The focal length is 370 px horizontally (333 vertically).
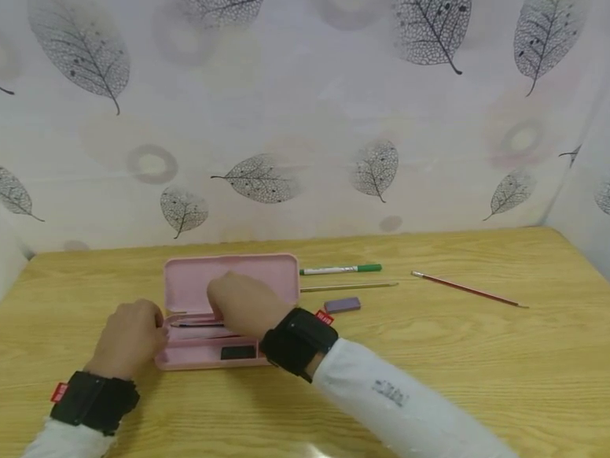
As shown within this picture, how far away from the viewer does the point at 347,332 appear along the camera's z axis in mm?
542

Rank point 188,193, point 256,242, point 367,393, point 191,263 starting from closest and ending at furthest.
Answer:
point 367,393 → point 191,263 → point 188,193 → point 256,242

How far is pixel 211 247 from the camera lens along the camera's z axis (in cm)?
68.6

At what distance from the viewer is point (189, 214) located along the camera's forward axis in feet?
2.134

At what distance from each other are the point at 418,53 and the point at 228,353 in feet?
1.660

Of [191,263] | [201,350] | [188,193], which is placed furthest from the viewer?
[188,193]

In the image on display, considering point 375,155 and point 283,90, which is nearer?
point 283,90

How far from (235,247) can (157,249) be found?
0.474 feet

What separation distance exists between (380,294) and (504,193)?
308 mm

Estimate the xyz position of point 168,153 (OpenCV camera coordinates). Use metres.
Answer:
(-0.207, -0.125, 0.569)

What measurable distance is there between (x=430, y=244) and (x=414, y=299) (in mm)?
158

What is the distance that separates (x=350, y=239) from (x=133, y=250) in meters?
0.404

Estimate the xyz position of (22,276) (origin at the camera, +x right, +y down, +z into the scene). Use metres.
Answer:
(-0.475, 0.089, 0.620)

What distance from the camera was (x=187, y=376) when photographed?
0.479 m

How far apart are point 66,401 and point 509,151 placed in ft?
2.306

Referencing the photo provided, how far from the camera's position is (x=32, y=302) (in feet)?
1.903

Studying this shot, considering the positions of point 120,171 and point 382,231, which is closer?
point 120,171

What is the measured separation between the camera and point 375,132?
56.2 cm

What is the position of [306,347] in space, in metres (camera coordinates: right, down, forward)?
(0.002, 0.131, 0.366)

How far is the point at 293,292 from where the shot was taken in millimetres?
558

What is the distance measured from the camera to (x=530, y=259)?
0.664 m

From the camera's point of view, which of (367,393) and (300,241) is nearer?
(367,393)

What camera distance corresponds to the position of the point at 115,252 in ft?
2.207
